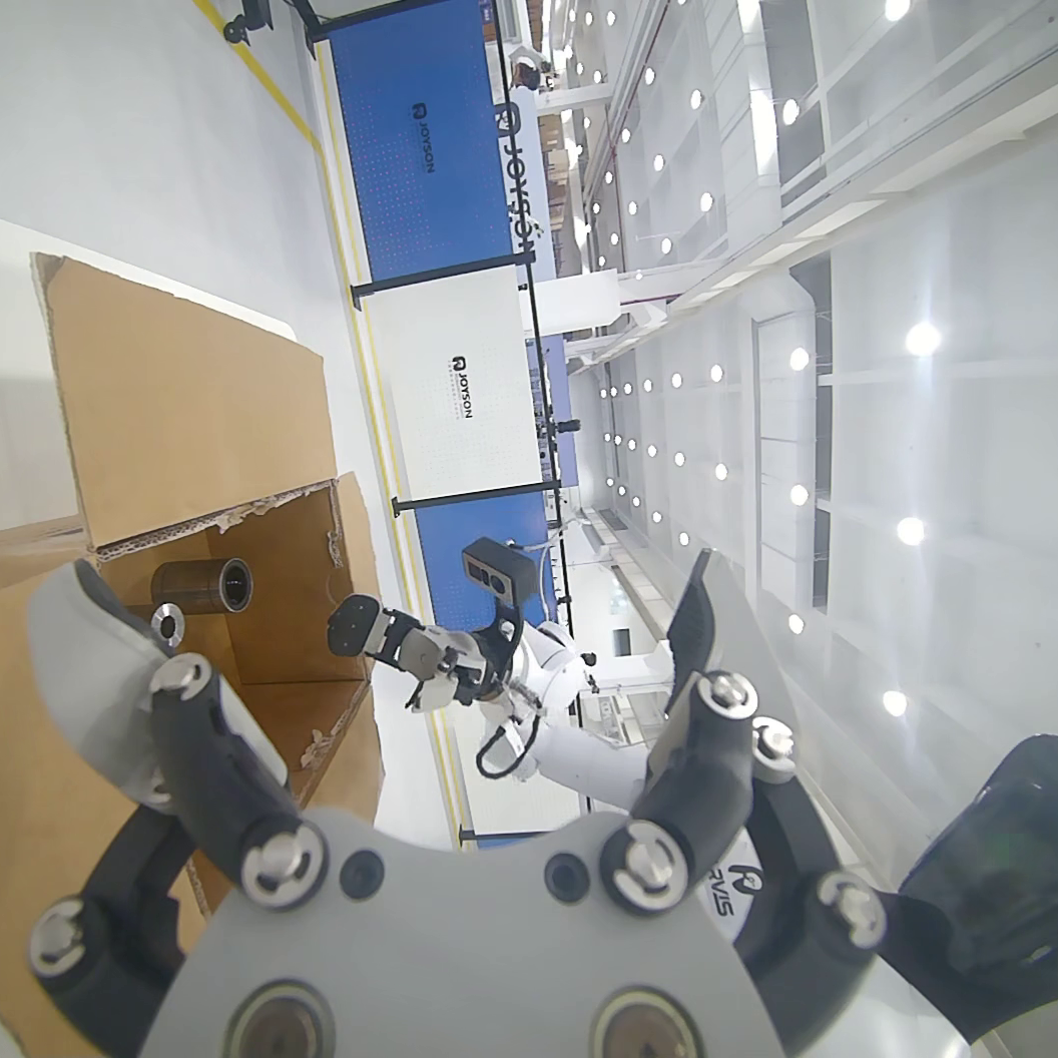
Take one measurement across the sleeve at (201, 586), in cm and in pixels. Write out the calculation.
Physical span: about 5.2 cm
Edges: (200, 559), (203, 614)
Span in the image = sqrt((203 - 200)^2 + (614 - 559)^2) = 55 px
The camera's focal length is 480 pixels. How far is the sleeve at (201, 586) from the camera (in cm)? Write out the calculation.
Distance from the camera = focal length * physical span / span in the image = 480 * 5.2 / 55 = 45.4 cm
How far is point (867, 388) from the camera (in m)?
4.01
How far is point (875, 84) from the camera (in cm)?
308.6
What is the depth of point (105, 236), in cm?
114.1
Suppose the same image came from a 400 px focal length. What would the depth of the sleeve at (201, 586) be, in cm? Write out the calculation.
Distance from the camera = focal length * physical span / span in the image = 400 * 5.2 / 55 = 37.8 cm
